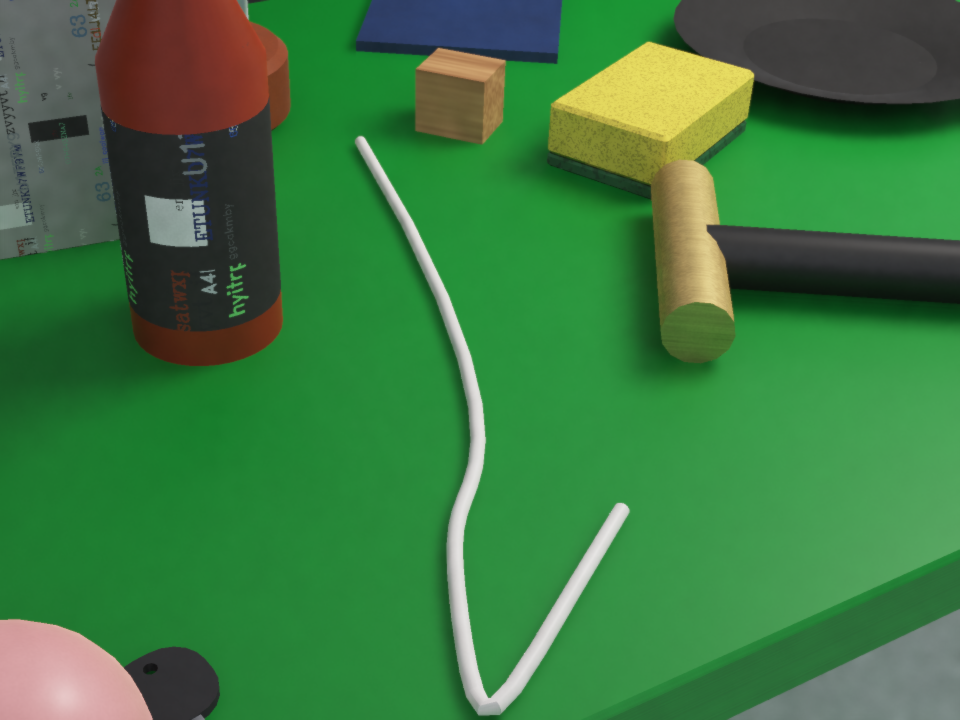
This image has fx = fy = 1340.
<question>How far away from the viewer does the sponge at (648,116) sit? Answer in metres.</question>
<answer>It's about 0.586 metres away.</answer>
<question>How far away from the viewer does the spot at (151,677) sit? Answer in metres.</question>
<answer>It's about 0.358 metres away.</answer>
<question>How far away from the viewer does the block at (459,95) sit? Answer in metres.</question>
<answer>It's about 0.617 metres away.</answer>
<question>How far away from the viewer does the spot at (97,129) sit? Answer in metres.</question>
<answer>It's about 0.516 metres away.</answer>
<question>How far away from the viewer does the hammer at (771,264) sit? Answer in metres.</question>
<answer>It's about 0.514 metres away.</answer>
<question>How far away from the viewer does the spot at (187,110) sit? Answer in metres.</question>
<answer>It's about 0.421 metres away.</answer>
